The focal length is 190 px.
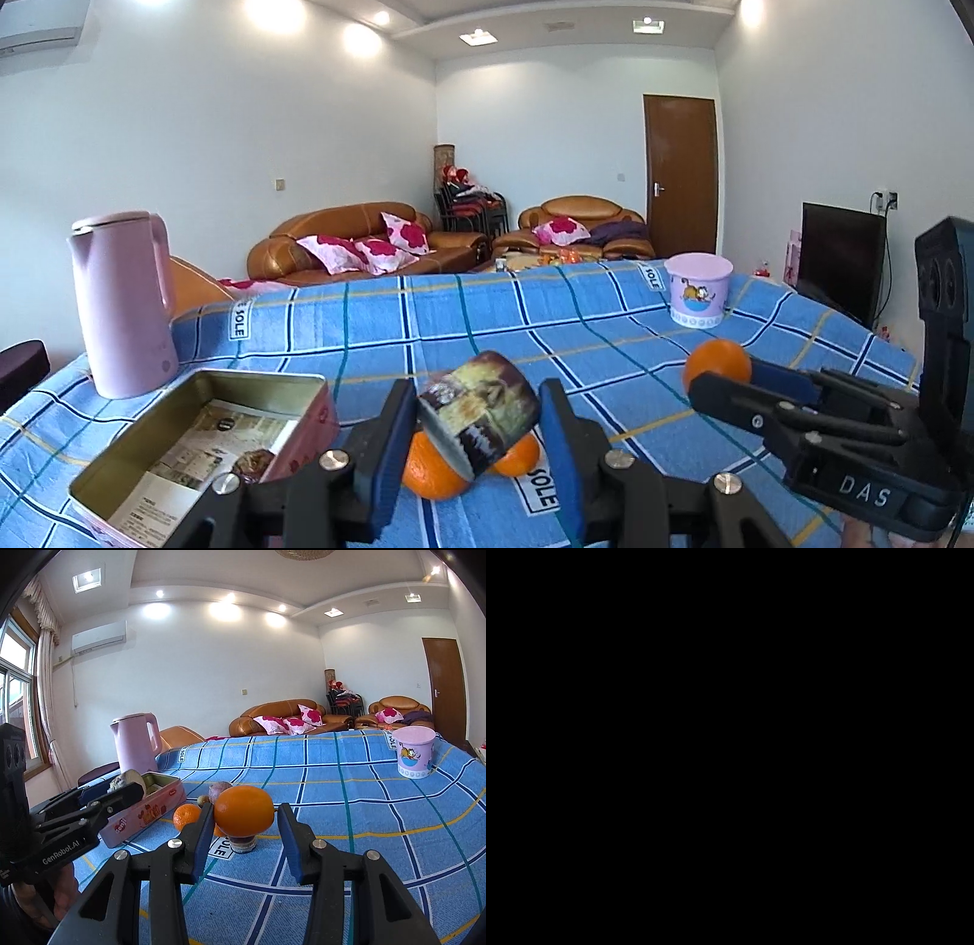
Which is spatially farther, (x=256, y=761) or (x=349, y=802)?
(x=256, y=761)

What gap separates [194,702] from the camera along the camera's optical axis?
2.455m

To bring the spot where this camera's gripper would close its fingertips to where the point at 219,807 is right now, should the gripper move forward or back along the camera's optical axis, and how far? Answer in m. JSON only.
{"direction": "back", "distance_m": 0.019}

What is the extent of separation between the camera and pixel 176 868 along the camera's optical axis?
0.061 m

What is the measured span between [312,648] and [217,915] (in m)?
4.703

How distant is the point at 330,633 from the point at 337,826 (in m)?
4.947

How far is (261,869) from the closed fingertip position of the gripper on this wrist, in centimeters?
9.7

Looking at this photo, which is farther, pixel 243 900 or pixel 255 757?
pixel 255 757

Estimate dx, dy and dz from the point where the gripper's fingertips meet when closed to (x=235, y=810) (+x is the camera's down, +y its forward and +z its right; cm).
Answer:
(-0.6, -2.2, -0.7)

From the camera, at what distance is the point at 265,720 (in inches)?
97.88

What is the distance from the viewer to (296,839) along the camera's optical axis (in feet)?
0.251

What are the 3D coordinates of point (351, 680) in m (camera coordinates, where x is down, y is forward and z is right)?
(-1.797, 3.495, 2.432)

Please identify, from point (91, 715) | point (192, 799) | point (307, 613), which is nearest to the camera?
point (192, 799)

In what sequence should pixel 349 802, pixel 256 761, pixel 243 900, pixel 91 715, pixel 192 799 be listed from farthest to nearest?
1. pixel 91 715
2. pixel 256 761
3. pixel 192 799
4. pixel 349 802
5. pixel 243 900

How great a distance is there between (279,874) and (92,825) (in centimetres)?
17.4

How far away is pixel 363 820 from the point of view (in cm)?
20.7

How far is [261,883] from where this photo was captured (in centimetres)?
15.8

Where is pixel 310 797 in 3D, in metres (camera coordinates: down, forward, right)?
(0.064, 0.297, 0.111)

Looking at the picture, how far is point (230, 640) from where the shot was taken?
2578 mm

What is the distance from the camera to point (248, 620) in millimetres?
2685

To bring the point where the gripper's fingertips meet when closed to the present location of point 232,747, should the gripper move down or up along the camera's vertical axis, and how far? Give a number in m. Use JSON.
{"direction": "up", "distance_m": 0.070}

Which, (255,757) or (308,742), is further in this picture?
(255,757)

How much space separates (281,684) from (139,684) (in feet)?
7.971

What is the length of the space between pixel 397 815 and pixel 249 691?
9.782ft

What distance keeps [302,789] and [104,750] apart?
2429 millimetres

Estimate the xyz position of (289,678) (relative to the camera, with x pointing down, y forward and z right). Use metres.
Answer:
(-1.590, 3.339, 0.868)

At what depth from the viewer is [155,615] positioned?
73.57 inches
